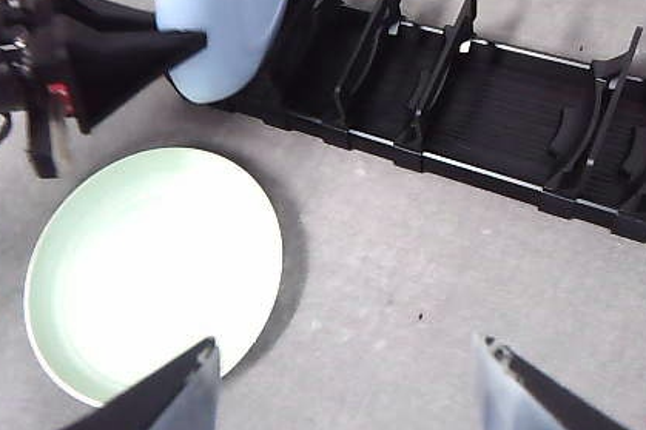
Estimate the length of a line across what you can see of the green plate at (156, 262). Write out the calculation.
Physical size ~ 19.6 cm
Opposite edges: (24, 301), (282, 239)
Size in the image = sqrt((282 - 24)**2 + (301 - 239)**2) = 265 px
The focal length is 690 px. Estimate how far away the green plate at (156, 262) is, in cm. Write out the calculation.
Depth = focal length * physical size / size in the image = 690 * 19.6 / 265 = 51.0 cm
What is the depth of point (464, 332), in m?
0.474
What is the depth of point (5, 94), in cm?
38.0
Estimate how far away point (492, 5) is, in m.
0.564
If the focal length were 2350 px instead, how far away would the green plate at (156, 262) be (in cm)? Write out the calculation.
Depth = focal length * physical size / size in the image = 2350 * 19.6 / 265 = 173.8 cm
